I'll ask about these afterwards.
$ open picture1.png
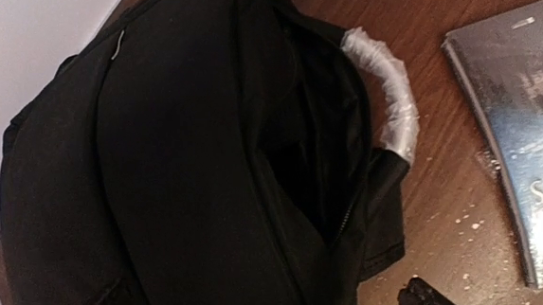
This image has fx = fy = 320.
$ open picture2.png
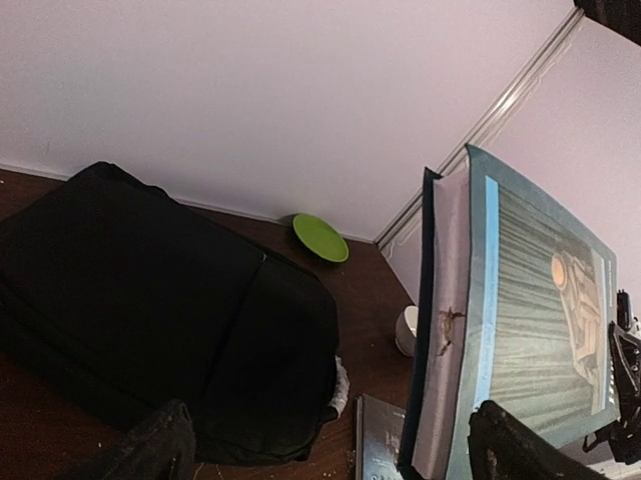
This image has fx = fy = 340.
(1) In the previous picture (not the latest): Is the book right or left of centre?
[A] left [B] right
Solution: B
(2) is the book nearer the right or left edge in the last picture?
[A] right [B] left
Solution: A
